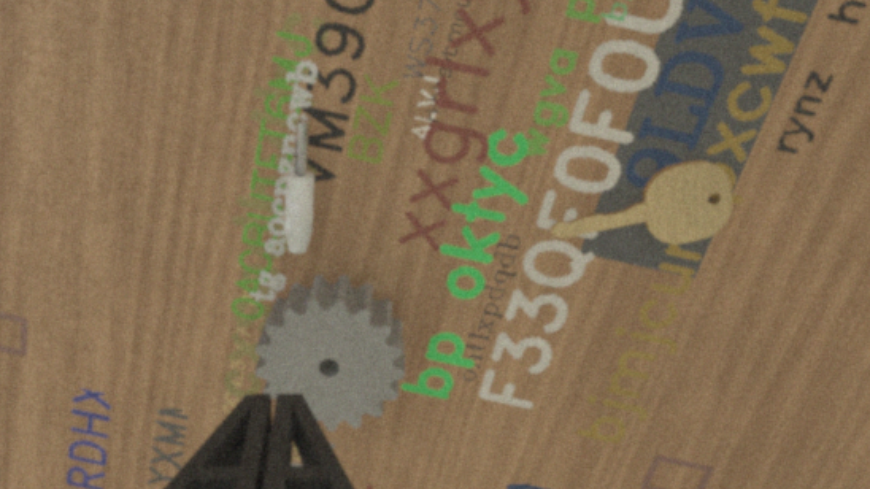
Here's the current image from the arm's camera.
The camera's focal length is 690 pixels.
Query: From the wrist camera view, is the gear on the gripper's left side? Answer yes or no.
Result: no
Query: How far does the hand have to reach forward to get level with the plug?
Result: approximately 121 millimeters
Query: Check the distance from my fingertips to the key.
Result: approximately 167 millimeters
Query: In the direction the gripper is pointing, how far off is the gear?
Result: approximately 107 millimeters
